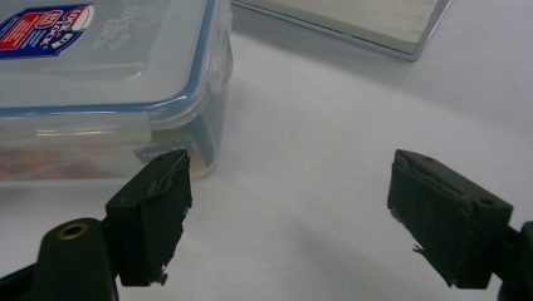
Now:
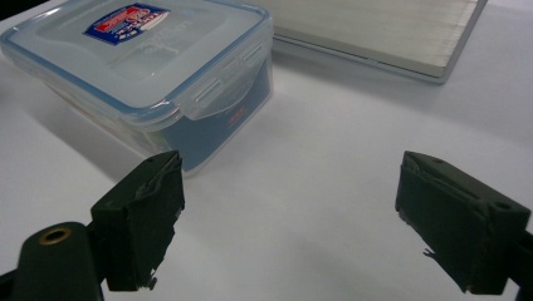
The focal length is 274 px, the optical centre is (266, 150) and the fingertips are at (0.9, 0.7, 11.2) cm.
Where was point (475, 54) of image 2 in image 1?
[449, 32]
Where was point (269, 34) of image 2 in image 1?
[229, 1]
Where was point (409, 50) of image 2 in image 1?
[382, 25]
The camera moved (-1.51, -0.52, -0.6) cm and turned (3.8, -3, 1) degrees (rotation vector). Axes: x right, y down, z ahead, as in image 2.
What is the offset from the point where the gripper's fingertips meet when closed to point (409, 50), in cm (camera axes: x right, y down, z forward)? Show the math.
In image 1: (382, 25)
Lens distortion: small
Without the rotation = (382, 25) rotated by (-3.8, 3, -1) degrees = (394, 42)
Shift in x = 394 - 409 = -15 px
Pixels from centre = 394 - 266 = 128 px
Depth = (focal length * move right - pixels from centre * move ahead) / shift = (274 * (-1.51) - 128 * (-0.6)) / (-15) = (-413.74 - (-76.8)) / (-15) = -336.94 / (-15) = 22.5 cm
Right of the camera ≈ 11.9 cm
Down from the camera ≈ -8.3 cm
From the fingertips = (right, down, depth) - fingertips = (11.9, -8.3, 22.5) - (0.9, 0.7, 11.2) = (11.0, -9.0, 11.3) cm
Would closing now pinch that exact spot? no
